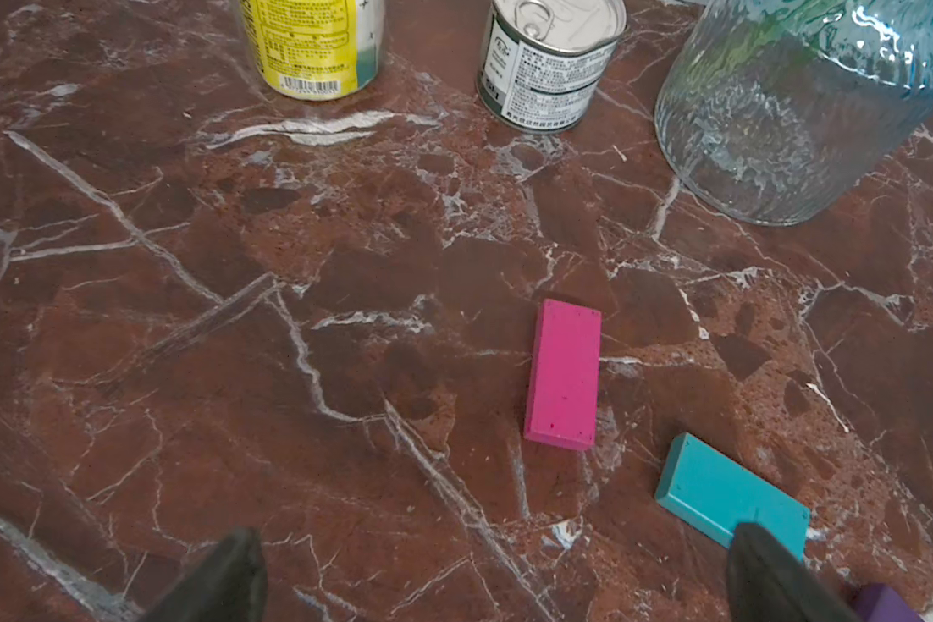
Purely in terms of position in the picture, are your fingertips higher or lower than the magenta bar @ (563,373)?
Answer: lower
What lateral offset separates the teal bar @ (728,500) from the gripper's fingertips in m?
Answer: right: 0.100
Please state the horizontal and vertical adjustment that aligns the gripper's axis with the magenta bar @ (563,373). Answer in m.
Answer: right: 0.031, down: 0.081
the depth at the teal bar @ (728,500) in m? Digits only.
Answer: 0.243
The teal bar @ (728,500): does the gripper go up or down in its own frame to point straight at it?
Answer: down
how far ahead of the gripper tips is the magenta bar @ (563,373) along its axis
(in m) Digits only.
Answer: 0.140
